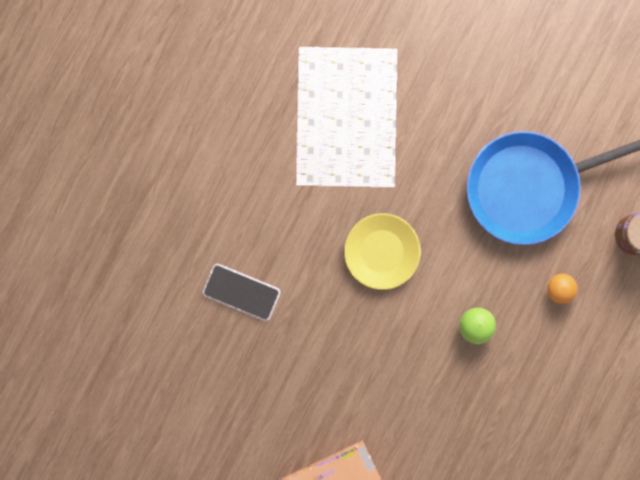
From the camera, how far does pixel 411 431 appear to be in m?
3.299

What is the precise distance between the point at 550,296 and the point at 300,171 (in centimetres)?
59.6

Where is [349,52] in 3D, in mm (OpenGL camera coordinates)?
(64, 404, -3327)

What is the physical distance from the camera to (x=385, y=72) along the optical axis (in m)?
3.326

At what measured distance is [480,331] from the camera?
3.238 meters

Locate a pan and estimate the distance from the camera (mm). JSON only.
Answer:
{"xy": [529, 185], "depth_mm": 3314}

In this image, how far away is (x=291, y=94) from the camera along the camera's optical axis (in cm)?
332.4

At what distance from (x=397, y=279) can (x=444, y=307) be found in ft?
0.391

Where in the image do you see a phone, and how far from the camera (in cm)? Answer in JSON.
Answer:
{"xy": [241, 292], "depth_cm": 330.0}

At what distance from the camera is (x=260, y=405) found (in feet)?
10.828

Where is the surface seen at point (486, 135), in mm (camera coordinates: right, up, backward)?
(358, 225, -3322)

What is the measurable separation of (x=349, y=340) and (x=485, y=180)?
0.451 metres

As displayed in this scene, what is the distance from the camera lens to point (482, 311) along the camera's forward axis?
3253 millimetres

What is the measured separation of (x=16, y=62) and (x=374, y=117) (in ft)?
2.560

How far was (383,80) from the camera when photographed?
3325mm

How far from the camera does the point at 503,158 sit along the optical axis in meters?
3.316
